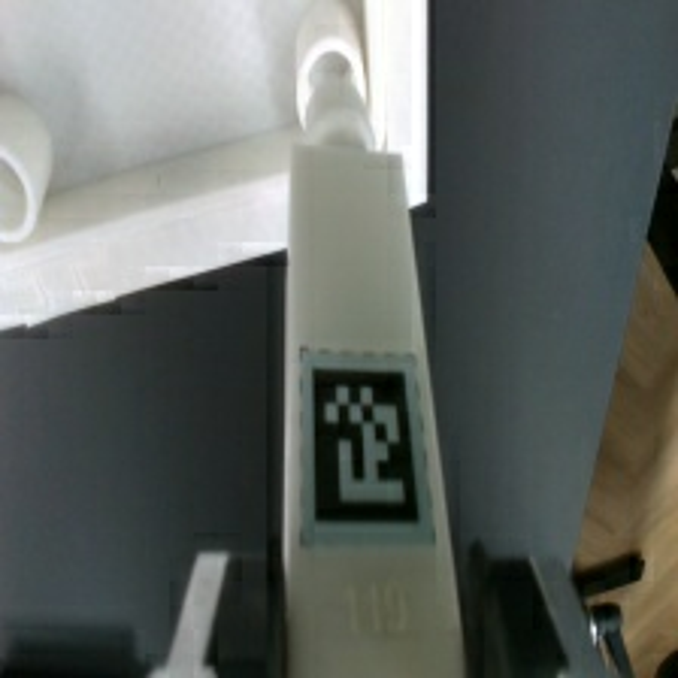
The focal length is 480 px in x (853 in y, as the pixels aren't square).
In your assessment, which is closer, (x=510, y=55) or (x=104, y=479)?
(x=510, y=55)

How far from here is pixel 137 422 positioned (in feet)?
1.120

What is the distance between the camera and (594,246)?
1.061 ft

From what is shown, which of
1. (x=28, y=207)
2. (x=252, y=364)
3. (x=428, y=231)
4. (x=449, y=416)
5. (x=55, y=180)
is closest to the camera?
(x=28, y=207)

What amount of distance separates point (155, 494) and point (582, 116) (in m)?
0.334

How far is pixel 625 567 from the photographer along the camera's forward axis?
72.73 inches

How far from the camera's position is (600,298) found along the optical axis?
342 mm

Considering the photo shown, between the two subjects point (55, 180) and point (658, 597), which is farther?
point (658, 597)

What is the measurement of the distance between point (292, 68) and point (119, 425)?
7.76 inches

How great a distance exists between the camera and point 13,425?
1.082 ft

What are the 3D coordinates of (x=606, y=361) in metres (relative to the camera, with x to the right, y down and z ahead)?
(0.202, 0.012, 0.369)

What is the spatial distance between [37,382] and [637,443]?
1710 mm

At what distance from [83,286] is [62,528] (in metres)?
0.177

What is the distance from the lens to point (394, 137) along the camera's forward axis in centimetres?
24.2

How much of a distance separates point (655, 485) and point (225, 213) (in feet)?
6.068

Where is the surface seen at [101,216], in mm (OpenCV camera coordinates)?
(-125, -34, 248)

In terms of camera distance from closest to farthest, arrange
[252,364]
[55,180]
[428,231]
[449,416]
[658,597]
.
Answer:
[55,180] < [428,231] < [252,364] < [449,416] < [658,597]

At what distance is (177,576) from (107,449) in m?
0.105

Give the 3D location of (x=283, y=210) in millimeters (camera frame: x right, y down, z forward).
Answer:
(-32, -37, 253)

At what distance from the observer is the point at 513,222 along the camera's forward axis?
0.308 meters

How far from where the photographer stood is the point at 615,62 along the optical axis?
0.271 meters

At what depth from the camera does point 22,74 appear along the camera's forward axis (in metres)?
0.236

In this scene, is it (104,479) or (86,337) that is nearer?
(86,337)
